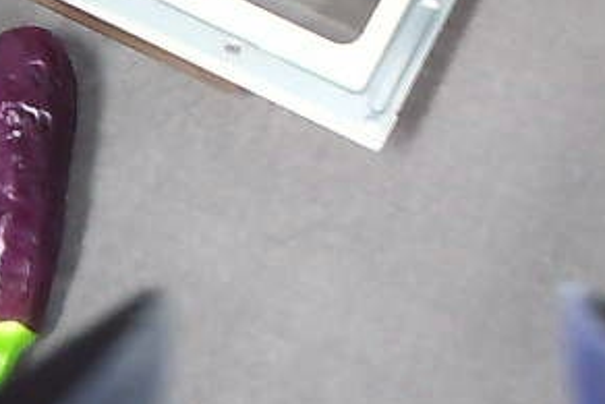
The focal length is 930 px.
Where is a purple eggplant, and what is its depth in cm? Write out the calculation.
Position in the image: (27, 81)
Endpoints: (22, 353), (28, 28)
Size in the image = sqrt((28 - 22)**2 + (353 - 28)**2) = 325 px
Physical size ~ 15.4 cm
Depth = focal length * physical size / size in the image = 930 * 15.4 / 325 = 44.1 cm
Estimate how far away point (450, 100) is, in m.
0.508
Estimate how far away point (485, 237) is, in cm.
48.3
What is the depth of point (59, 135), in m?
0.447
